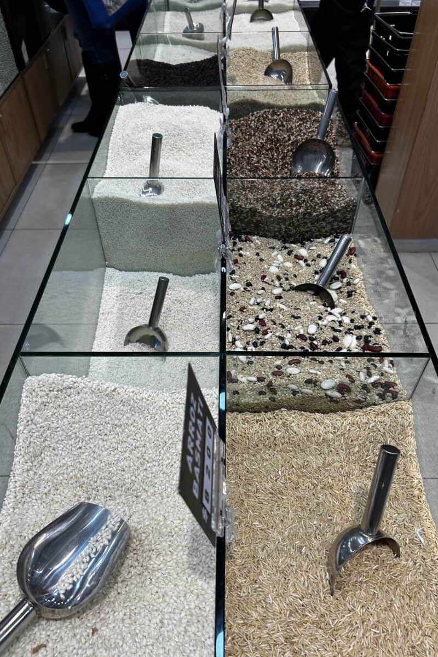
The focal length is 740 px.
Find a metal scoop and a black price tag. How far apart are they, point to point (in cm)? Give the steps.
Metal scoop: pixel (369, 518), depth ≈ 83.2 cm
Black price tag: pixel (197, 456), depth ≈ 73.7 cm
Offset across the image ≈ 20.8 cm
Depth offset = 83.2 - 73.7 = 9.5 cm
Total distance = √(offset across the image² + depth offset²) = √(20.8² + 9.5²) = 22.9 cm
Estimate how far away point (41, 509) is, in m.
0.831
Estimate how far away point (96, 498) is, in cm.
83.7
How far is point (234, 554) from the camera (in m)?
0.856
